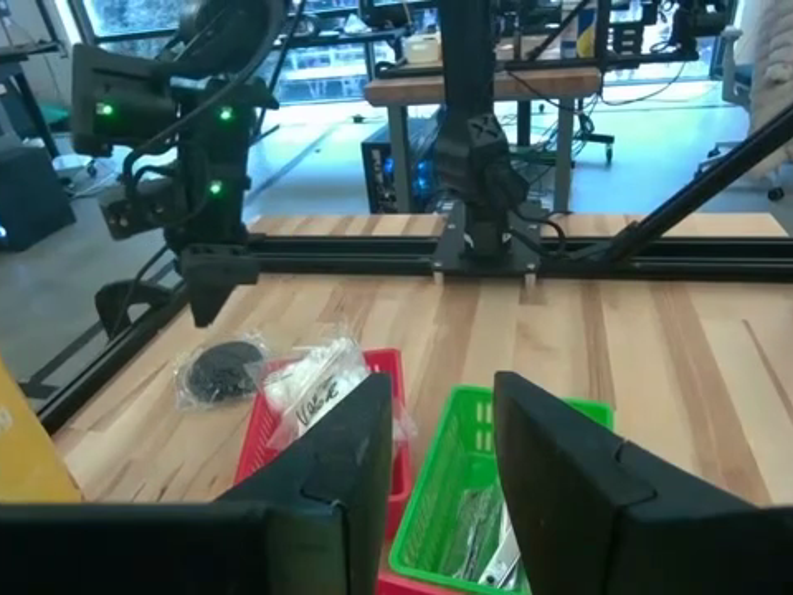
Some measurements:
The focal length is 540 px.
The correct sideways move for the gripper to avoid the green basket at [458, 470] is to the left.
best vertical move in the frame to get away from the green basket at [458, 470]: up
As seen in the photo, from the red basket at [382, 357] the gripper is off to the right.
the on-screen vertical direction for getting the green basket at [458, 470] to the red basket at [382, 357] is up
